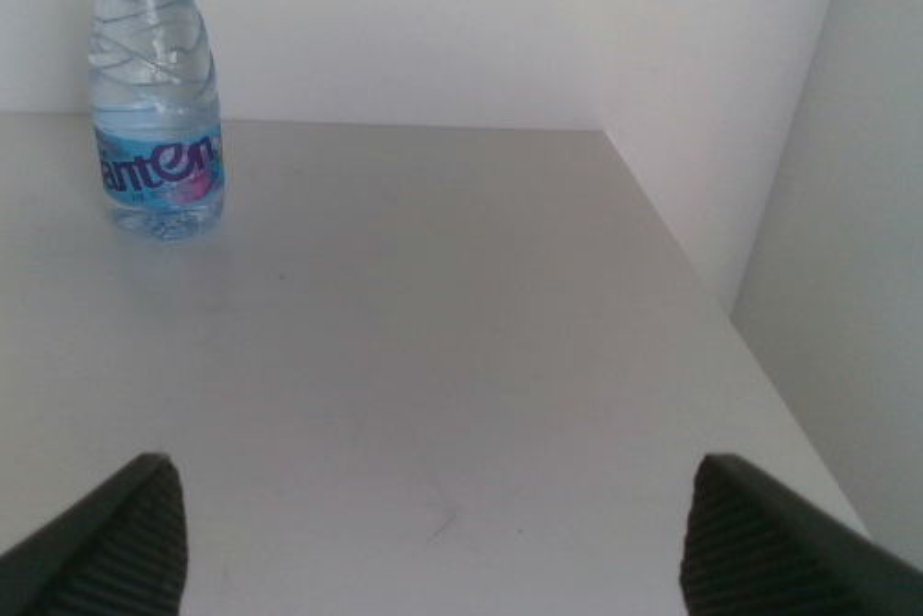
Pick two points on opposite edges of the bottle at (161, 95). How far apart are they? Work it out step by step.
Actual span ≈ 6.4 cm
Opposite edges: (92, 101), (215, 92)
Apparent span = √((215 - 92)² + (101 - 92)²) = 123 px
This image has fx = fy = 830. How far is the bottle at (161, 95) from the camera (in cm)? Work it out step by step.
Distance = focal length × actual span / apparent span = 830 × 6.4 / 123 = 43.2 cm
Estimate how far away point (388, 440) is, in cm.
34.1
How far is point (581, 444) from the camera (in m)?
0.344
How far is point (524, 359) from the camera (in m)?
0.396
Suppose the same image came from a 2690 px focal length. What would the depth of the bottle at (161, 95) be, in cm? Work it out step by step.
Distance = focal length × actual span / apparent span = 2690 × 6.4 / 123 = 140.0 cm
